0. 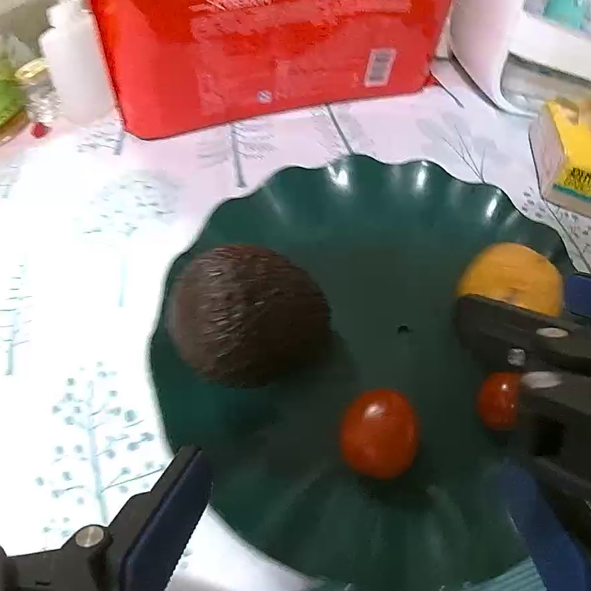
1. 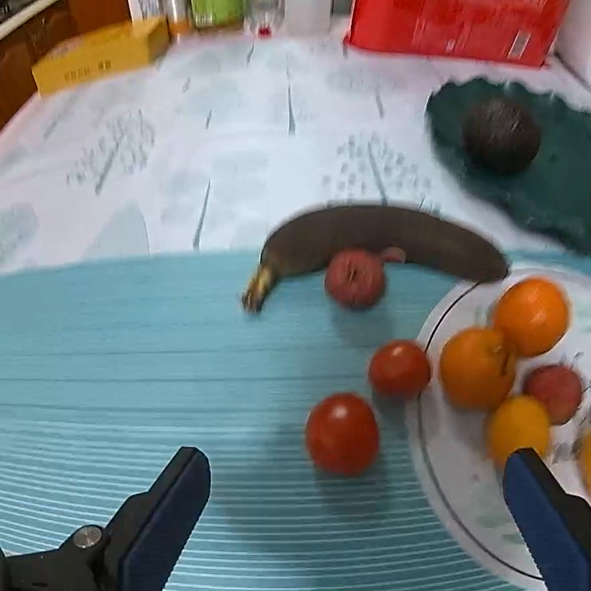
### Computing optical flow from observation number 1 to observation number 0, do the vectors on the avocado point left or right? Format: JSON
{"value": "left"}

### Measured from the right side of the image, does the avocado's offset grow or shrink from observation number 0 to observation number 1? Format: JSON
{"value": "shrink"}

